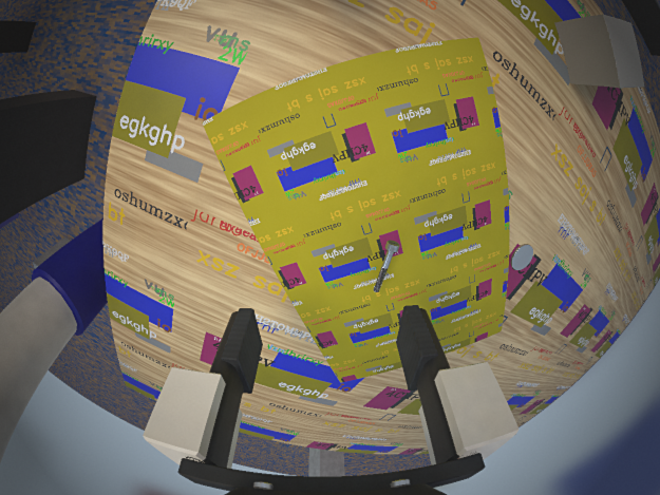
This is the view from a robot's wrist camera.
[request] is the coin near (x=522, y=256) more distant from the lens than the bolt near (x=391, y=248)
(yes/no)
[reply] yes
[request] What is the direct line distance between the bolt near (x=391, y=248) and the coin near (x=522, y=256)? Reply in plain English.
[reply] As the crow flies, the bolt near (x=391, y=248) to the coin near (x=522, y=256) is 11.6 cm.
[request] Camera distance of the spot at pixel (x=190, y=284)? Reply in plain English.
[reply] The distance from the camera to the spot at pixel (x=190, y=284) is 17.1 cm.
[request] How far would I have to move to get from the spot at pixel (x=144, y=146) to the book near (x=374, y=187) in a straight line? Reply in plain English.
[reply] The actual distance between the spot at pixel (x=144, y=146) and the book near (x=374, y=187) is close to 13.9 cm.
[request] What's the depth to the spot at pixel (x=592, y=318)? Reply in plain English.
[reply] The spot at pixel (x=592, y=318) lies at roughly 21.8 cm from the camera.
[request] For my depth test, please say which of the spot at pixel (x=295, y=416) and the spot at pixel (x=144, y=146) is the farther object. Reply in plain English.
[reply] Comparing the spot at pixel (x=144, y=146) and the spot at pixel (x=295, y=416), the more distant object is the spot at pixel (x=295, y=416).
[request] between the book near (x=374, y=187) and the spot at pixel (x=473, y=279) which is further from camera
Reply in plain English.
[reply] Ranking the book near (x=374, y=187) and the spot at pixel (x=473, y=279) by depth, the farther comes out as the spot at pixel (x=473, y=279).
